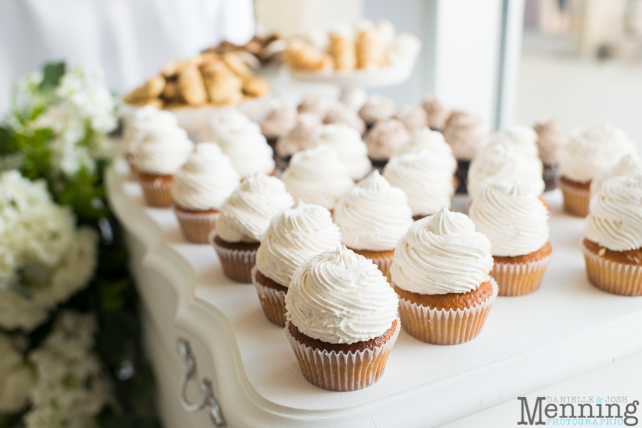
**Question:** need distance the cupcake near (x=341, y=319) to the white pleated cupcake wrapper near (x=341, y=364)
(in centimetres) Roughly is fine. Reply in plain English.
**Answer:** Close to 3 centimetres.

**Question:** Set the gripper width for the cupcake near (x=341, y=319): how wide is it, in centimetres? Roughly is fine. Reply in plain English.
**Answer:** Approximately 7 centimetres.

